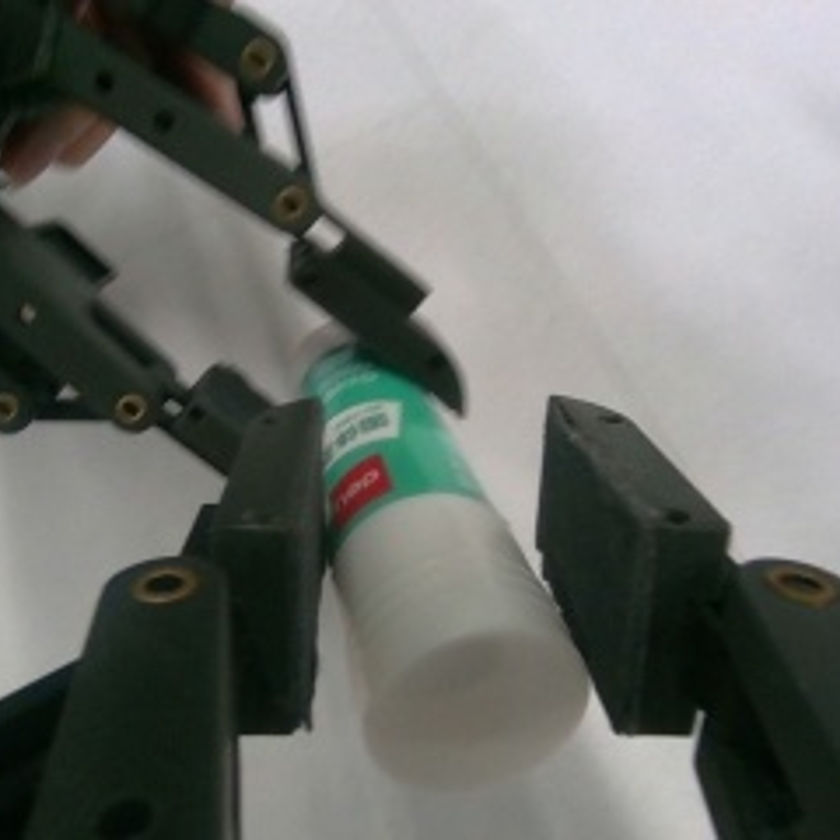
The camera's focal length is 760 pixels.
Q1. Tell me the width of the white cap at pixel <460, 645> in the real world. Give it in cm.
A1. 2.1 centimeters.

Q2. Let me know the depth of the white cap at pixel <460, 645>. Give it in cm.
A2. 7.4 centimeters.

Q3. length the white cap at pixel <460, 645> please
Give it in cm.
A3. 3.1 centimeters.

